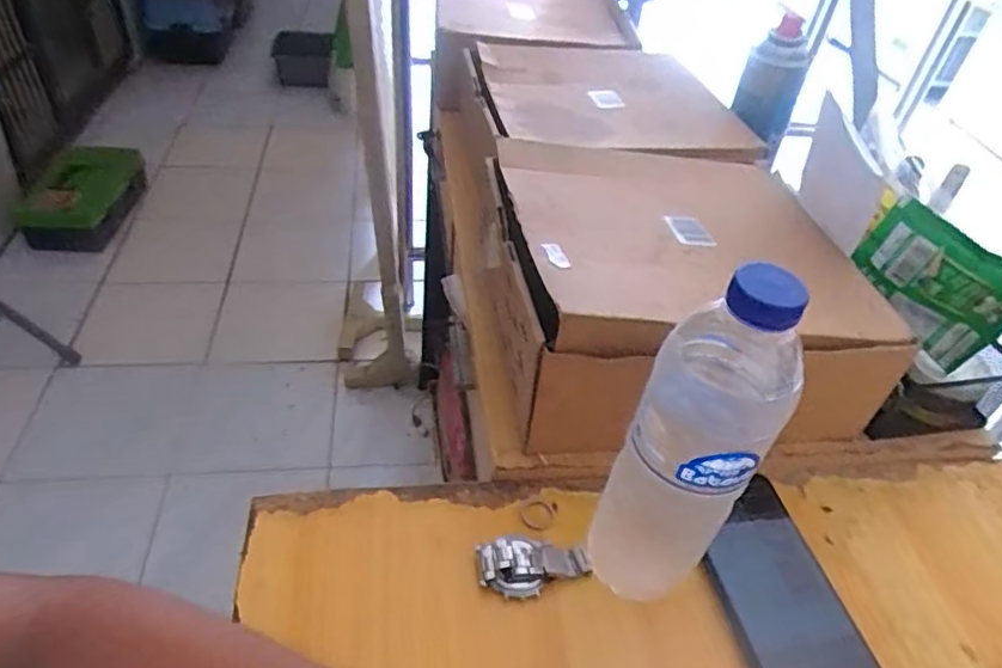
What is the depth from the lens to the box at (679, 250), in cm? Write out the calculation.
Opposite edges: (497, 329), (910, 329)
Real size across the line of sight ≈ 32.6 cm
Size in the image = 910 − 497 = 413 px
Focal length ≈ 670 px
Distance = focal length × real size ÷ size in the image = 670 × 32.6 ÷ 413 = 52.9 cm
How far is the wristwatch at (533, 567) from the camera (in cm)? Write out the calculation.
Opposite edges: (478, 572), (586, 557)
Real size across the line of sight ≈ 6.6 cm
Size in the image = √((586 − 478)² + (572 − 557)²) = 109 px
Distance = focal length × real size ÷ size in the image = 670 × 6.6 ÷ 109 = 40.6 cm
